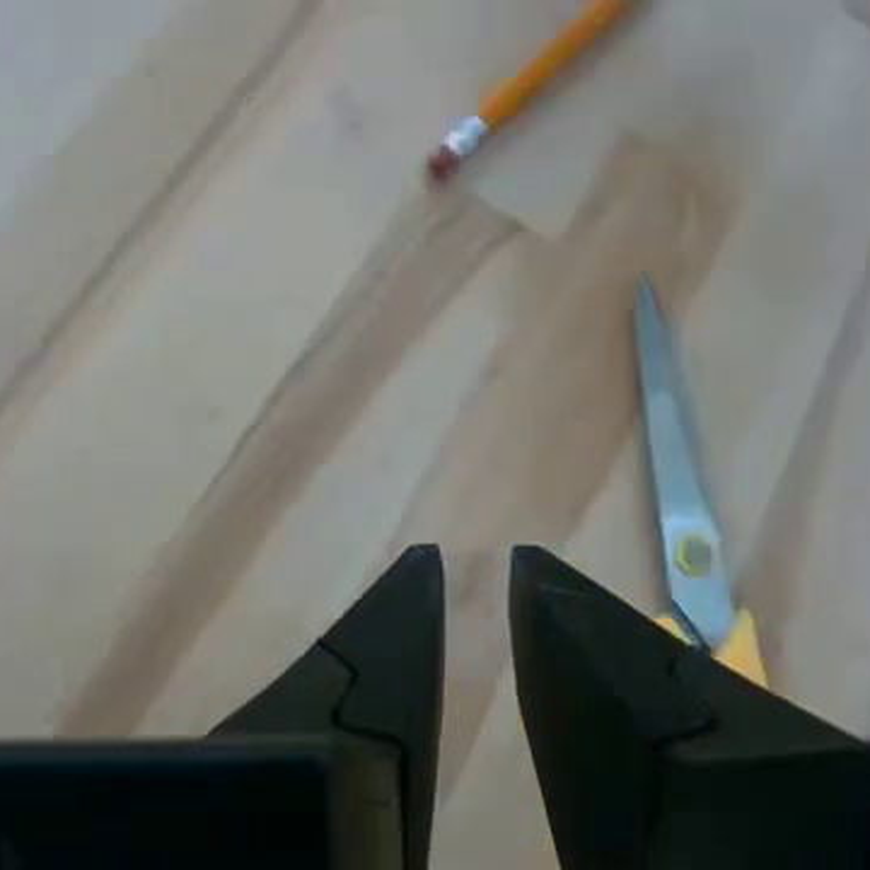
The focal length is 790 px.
Question: Still short of the yellow-handled scissors located at (682,506) after the jaws advance 6 cm straight ahead?
Answer: yes

Question: sideways move needed to align with the yellow-handled scissors located at (682,506)? Report lengths in cm.
Answer: right 6.6 cm

